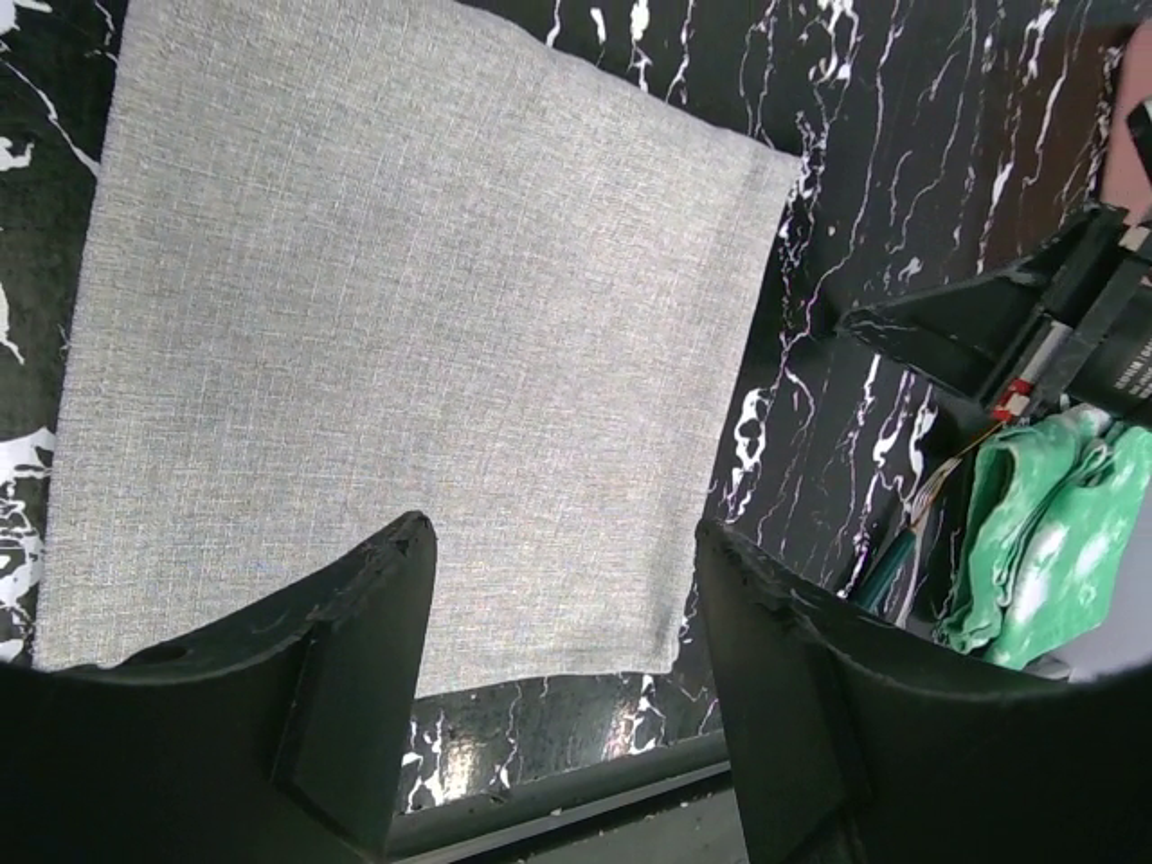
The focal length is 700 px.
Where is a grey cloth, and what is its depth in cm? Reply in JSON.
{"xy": [398, 324], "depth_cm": 24.2}
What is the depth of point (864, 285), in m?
0.386
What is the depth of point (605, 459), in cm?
30.4
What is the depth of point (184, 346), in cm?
20.6
